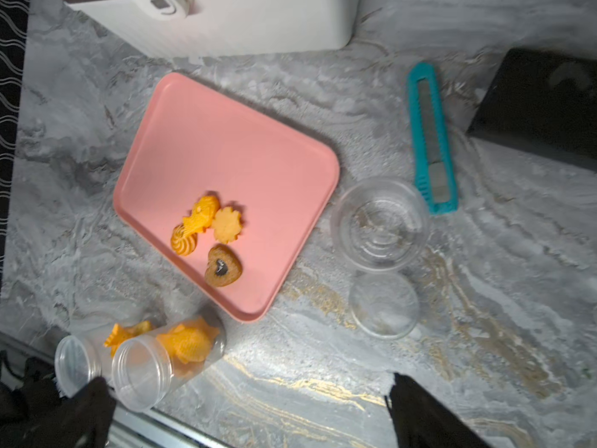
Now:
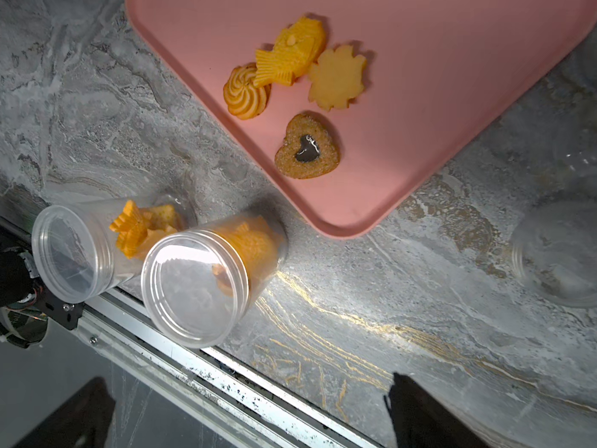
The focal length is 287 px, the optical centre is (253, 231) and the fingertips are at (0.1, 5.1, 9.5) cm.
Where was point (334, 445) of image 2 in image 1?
out of view
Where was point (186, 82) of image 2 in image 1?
[149, 240]
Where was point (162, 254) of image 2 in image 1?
[121, 355]
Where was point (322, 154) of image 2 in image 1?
[228, 269]
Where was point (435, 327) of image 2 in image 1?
[328, 375]
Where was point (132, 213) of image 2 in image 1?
[118, 331]
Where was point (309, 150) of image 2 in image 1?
[222, 268]
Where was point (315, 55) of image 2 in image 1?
[213, 214]
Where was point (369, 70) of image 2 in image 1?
[244, 215]
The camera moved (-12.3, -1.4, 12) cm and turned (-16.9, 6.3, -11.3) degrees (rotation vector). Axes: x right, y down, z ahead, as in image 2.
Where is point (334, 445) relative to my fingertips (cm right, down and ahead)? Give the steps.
Same point in image 1: out of view, so can't triangulate
Estimated depth ≈ 27.5 cm
Right of the camera ≈ 7.9 cm
Down from the camera ≈ 19.2 cm
Offset = (right, down, depth) - fingertips = (7.9, 19.2, 27.5) - (0.1, 5.1, 9.5) = (7.8, 14.1, 18.0) cm
Between the fingers? no
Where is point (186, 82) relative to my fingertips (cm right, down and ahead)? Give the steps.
Same point in image 1: (149, 240)
Lens distortion: small
With the camera's turn undone = (149, 240) rotated by (16.9, -6.3, 11.3) degrees = (115, 126)
Shift in x = 115 - 186 = -71 px
Pixels from centre = 115 - 253 = -138 px
Depth = (focal length · move right - pixels from centre · move ahead) / shift = (287 · (-12.3) - (-138) · 12) / (-71) = (-3530.1 - (-1656)) / (-71) = -1874.1 / (-71) = 26.4 cm
Right of the camera ≈ -6.1 cm
Down from the camera ≈ -12.7 cm
Offset = (right, down, depth) - fingertips = (-6.1, -12.7, 26.4) - (0.1, 5.1, 9.5) = (-6.2, -17.8, 16.9) cm
Between the fingers? no
